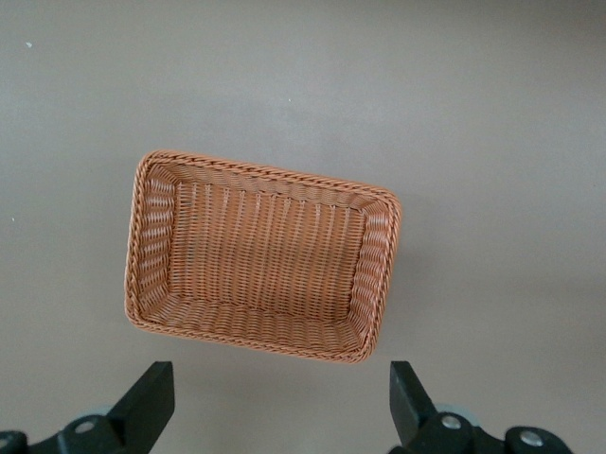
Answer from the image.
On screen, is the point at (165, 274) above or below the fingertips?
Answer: Above.
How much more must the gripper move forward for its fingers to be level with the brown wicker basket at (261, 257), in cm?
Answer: 37 cm.
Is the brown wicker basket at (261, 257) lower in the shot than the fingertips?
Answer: No.
